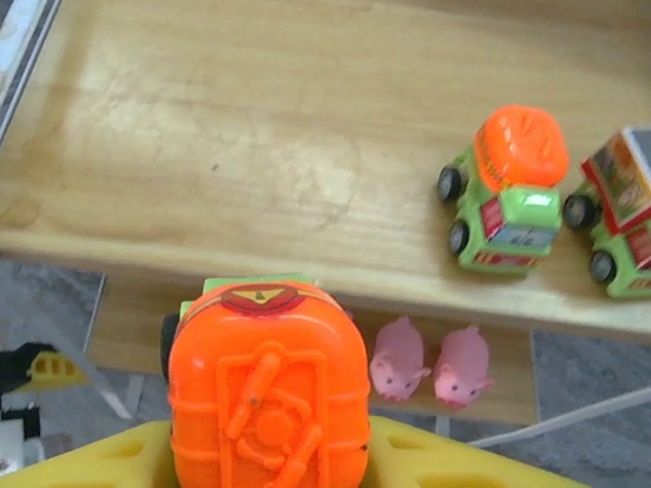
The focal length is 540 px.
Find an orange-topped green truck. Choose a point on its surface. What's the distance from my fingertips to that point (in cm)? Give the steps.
Where the fingertips would meet: pixel (266, 444), depth ~ 9.3 cm
Orange-topped green truck: pixel (502, 180), depth ~ 17.4 cm
Forward = object depth - fingertip depth = 17.4 - 9.3 = 8.1 cm
Right of the fingertips ~ 7.7 cm
Down from the fingertips ~ -5.5 cm
Straight-line distance = sqrt(forward**2 + right**2 + down**2) = sqrt(8.1**2 + 7.7**2 + (-5.5)**2) = 12.5 cm
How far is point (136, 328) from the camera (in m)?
0.35
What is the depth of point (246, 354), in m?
0.07
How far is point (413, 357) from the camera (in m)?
0.33
